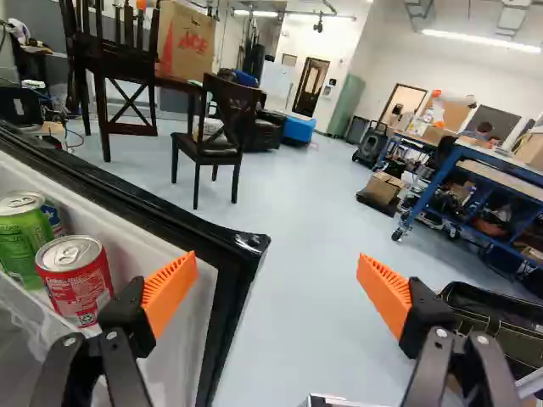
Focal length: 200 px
Along the camera's viewing axis, the spot at (433, 313) is 0.4 ft out.
Seen from the camera, the spot at (394, 144) lies at a depth of 13.7 ft.
The Euclidean distance from the spot at (396, 191) to the spot at (394, 144) measures 7.0 ft.
The spot at (353, 45) appears at a camera distance of 18.2 ft.
From where the picture was taken, the spot at (380, 60) is about 20.1 ft away.
From the camera's viewpoint, the farther of the spot at (373, 384) and the spot at (86, 21) is the spot at (86, 21).
